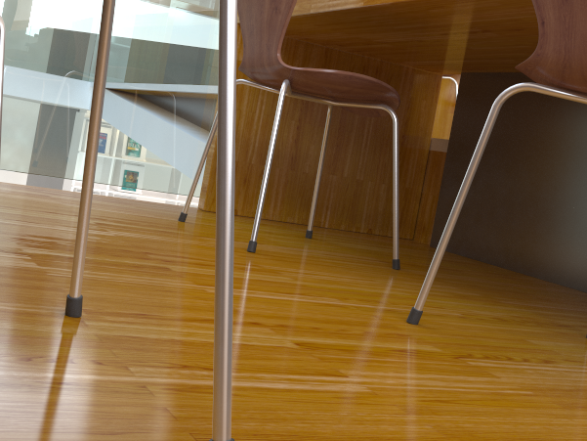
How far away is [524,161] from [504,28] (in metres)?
0.66

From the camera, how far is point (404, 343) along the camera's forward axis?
3.65 feet

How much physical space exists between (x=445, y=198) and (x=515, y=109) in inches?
14.8

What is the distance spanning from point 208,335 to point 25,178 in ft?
38.3

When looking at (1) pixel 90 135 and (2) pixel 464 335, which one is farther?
(2) pixel 464 335

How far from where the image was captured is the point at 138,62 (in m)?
2.41

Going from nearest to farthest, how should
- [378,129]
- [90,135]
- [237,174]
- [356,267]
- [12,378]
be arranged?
1. [12,378]
2. [90,135]
3. [356,267]
4. [237,174]
5. [378,129]

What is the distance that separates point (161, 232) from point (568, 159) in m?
1.12

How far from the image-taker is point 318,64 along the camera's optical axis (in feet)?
8.66

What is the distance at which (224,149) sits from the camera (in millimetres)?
566

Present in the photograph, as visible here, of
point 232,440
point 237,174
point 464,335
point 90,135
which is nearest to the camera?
point 232,440

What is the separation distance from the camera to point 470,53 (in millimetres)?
2290

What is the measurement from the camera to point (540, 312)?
1.66 meters

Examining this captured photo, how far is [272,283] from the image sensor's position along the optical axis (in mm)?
1411

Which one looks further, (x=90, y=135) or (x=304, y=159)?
(x=304, y=159)

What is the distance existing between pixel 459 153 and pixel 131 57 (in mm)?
1040

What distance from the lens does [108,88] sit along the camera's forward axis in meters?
2.38

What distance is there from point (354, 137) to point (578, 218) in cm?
77

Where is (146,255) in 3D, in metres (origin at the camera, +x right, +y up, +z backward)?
(-0.25, -0.06, -1.45)

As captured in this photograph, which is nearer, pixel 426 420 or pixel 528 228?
pixel 426 420

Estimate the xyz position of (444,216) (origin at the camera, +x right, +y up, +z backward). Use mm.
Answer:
(470, 14, -2714)

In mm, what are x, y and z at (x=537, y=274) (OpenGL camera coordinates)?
(651, -141, -2346)

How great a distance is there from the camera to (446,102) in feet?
16.2
